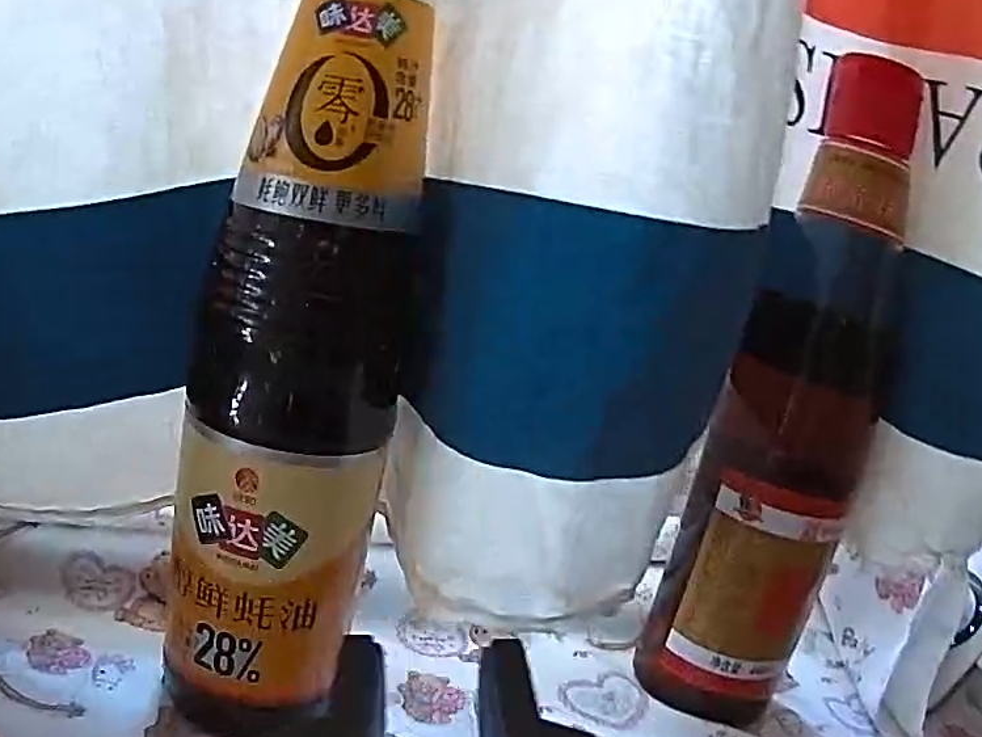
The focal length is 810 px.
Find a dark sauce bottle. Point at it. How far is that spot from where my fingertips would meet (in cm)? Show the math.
Where the fingertips would meet: at (420, 662), depth ≈ 13.1 cm
Dark sauce bottle: at (306, 300), depth ≈ 19.6 cm
Forward = object depth − fingertip depth = 19.6 − 13.1 = 6.5 cm
Right of the fingertips ≈ -2.8 cm
Down from the fingertips ≈ -7.2 cm
Distance = √(forward² + right² + down²) = √(6.5² + (-2.8)² + (-7.2)²) = 10.1 cm
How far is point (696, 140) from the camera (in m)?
0.166
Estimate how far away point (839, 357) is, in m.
0.256
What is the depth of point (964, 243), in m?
0.231
